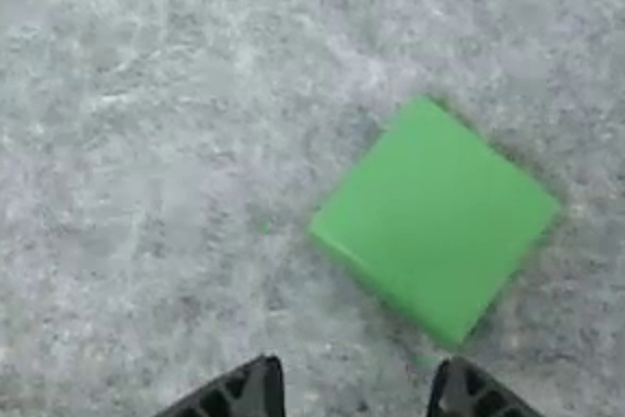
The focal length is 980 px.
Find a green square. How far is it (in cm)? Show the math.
Pixel: (430, 218)
Edge pixels: (359, 161), (509, 278)
Span in pixels = √((509 - 359)² + (278 - 161)²) = 190 px
Physical span ≈ 3.6 cm
Distance = focal length · physical span / span in pixels = 980 · 3.6 / 190 = 18.6 cm
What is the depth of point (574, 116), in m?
0.20
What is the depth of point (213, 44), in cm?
20.3
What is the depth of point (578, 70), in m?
0.20
